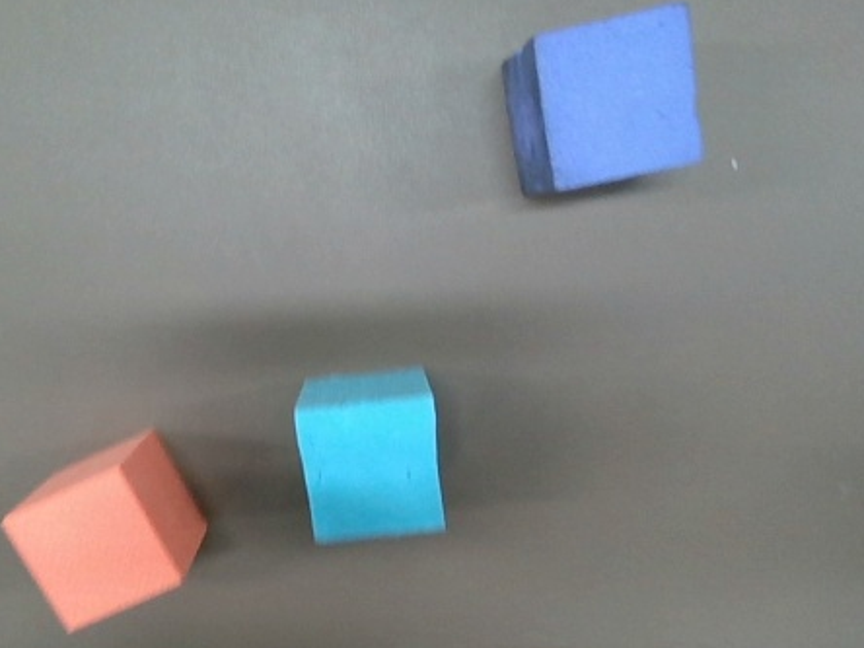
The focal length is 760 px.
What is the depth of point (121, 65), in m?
0.34
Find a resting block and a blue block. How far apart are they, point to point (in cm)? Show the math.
Resting block: at (600, 92), depth ≈ 28.8 cm
Blue block: at (366, 429), depth ≈ 31.9 cm
Offset across the image ≈ 15.8 cm
Depth offset = 31.9 - 28.8 = 3.1 cm
Total distance = √(offset across the image² + depth offset²) = √(15.8² + 3.1²) = 16.1 cm
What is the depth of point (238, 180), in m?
0.35
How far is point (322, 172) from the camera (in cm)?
35.1
